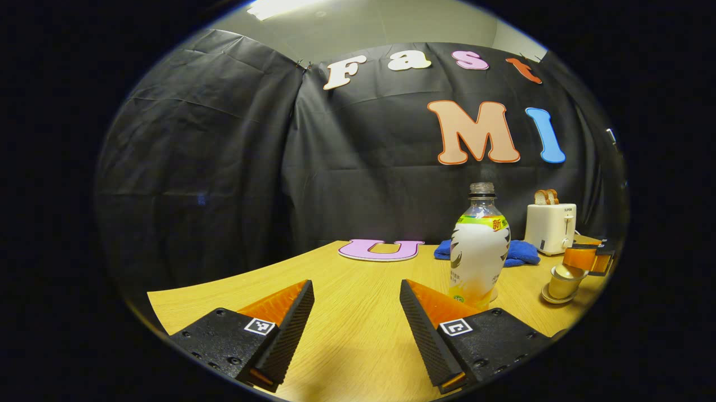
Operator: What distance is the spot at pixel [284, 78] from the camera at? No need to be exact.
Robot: 780 millimetres
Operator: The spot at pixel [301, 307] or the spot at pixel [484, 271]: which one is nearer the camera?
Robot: the spot at pixel [301, 307]
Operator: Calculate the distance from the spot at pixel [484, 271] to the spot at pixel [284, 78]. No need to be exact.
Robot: 1268 millimetres
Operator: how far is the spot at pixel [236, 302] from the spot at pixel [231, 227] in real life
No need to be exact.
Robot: 472 millimetres
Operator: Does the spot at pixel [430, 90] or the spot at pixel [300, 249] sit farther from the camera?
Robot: the spot at pixel [300, 249]
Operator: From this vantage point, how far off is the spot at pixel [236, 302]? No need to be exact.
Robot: 240 millimetres
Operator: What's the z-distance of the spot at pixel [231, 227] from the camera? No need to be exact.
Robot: 605 millimetres
